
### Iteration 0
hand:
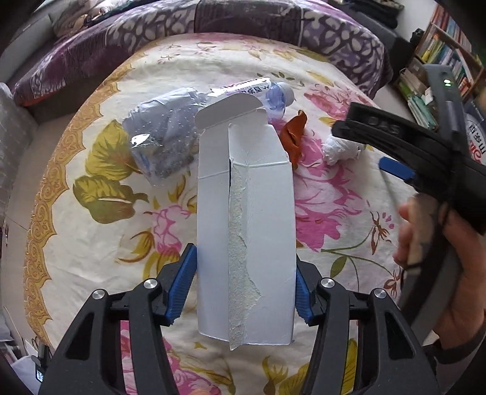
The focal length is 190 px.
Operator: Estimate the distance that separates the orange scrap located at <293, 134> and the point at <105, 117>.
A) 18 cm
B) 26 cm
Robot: B
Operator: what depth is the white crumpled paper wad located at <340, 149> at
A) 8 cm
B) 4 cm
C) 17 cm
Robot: C
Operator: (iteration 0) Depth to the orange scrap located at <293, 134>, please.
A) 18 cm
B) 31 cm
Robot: A

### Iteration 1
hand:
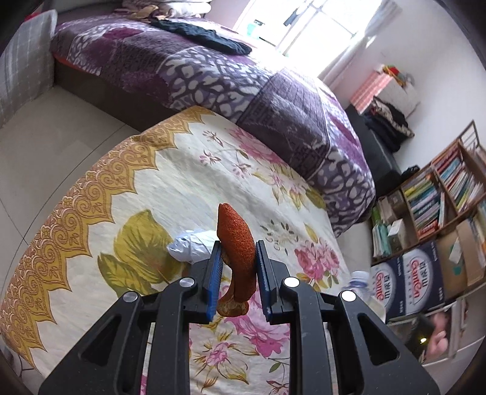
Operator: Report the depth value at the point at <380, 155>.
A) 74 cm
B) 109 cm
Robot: B
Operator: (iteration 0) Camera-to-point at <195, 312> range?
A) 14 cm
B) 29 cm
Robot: A
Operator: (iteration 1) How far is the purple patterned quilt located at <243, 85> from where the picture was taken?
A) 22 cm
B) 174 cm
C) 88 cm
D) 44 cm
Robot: D
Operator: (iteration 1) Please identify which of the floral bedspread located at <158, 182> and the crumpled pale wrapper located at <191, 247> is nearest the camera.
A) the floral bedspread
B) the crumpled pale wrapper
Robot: B
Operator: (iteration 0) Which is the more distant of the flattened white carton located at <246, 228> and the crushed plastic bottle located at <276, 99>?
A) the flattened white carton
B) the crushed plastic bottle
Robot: B
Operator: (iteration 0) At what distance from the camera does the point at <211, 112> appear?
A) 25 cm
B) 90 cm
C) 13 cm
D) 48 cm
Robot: C
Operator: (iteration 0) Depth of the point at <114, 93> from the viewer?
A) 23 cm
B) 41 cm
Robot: A
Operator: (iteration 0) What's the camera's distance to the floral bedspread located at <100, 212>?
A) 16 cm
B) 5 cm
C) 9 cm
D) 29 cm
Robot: A
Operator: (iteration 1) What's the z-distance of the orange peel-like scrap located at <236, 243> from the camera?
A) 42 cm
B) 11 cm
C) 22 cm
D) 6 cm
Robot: B
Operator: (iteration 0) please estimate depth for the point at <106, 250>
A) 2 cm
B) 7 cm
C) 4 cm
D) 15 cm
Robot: D
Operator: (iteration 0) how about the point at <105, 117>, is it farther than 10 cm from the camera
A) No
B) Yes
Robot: B
